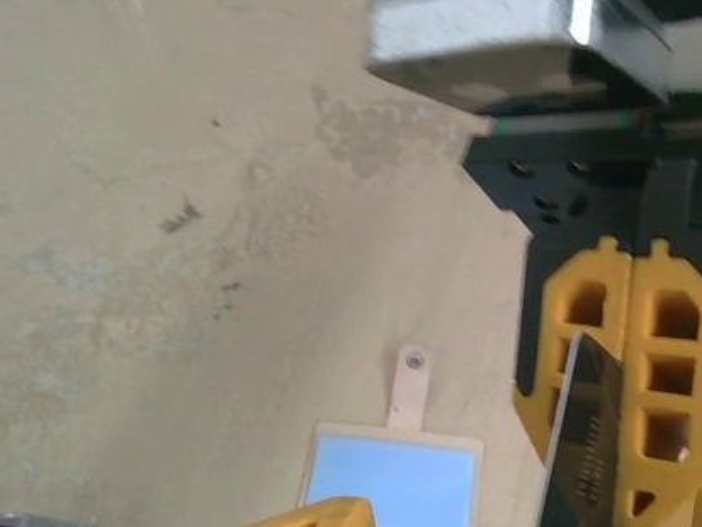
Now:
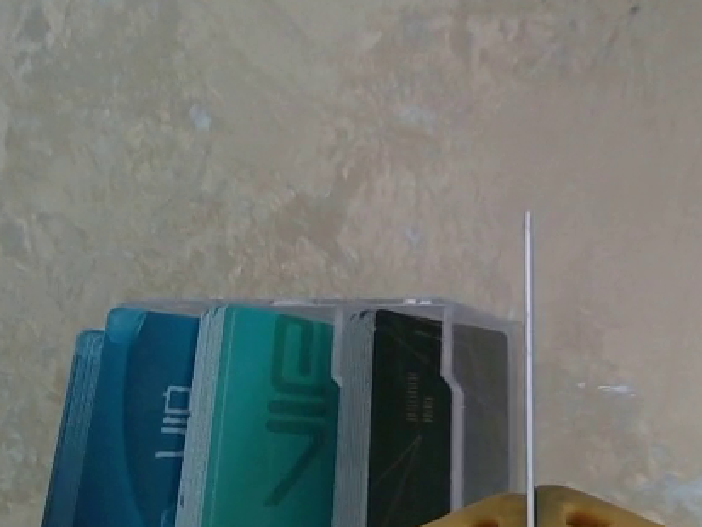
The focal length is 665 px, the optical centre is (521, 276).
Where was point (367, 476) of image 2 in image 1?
out of view
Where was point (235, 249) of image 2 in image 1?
out of view
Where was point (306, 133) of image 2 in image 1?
out of view
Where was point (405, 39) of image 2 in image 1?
[55, 329]
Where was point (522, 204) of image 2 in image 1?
[116, 444]
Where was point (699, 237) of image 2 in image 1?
[228, 464]
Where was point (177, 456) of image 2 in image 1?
out of view
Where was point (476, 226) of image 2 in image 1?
[80, 460]
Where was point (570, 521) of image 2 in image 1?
on the gripper
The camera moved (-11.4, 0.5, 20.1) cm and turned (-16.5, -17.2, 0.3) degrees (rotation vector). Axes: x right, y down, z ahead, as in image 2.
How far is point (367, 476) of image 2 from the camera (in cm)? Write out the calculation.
Same point in image 1: out of view, so can't triangulate
Estimated depth ≈ 18.5 cm
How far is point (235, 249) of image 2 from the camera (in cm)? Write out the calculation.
Same point in image 1: out of view, so can't triangulate
Estimated depth ≈ 27.2 cm
